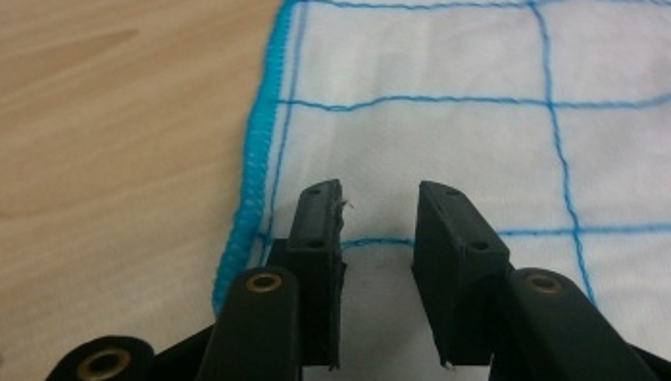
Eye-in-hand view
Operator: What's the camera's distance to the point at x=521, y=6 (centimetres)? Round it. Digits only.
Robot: 16
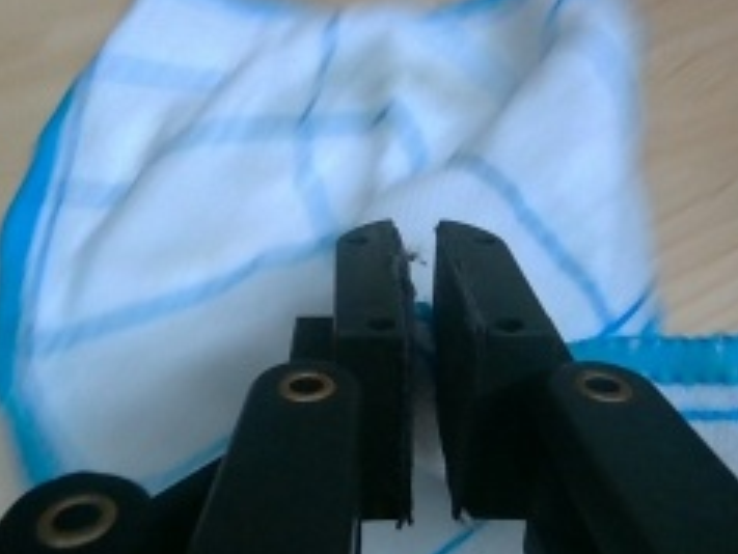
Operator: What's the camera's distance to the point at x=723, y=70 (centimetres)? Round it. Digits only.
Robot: 26
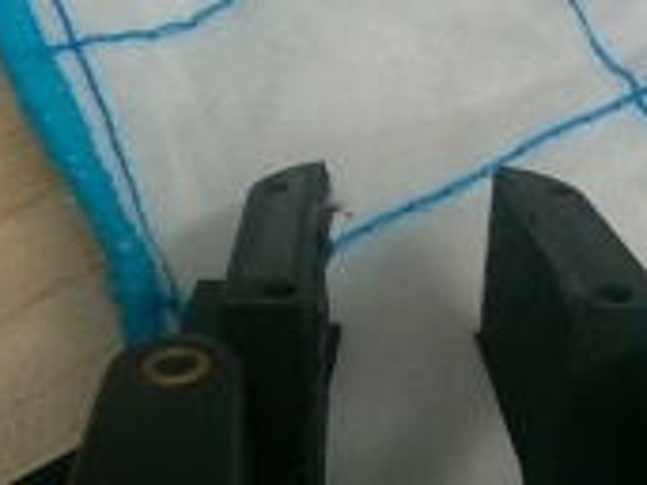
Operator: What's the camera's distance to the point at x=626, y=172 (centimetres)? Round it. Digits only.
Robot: 13
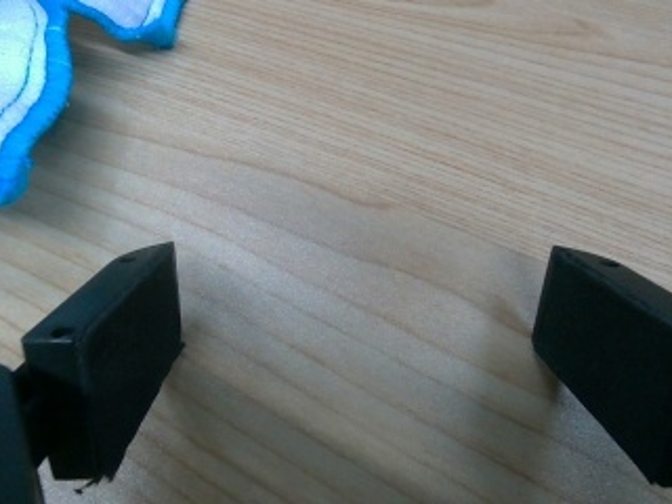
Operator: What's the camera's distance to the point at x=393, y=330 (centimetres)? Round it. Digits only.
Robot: 10
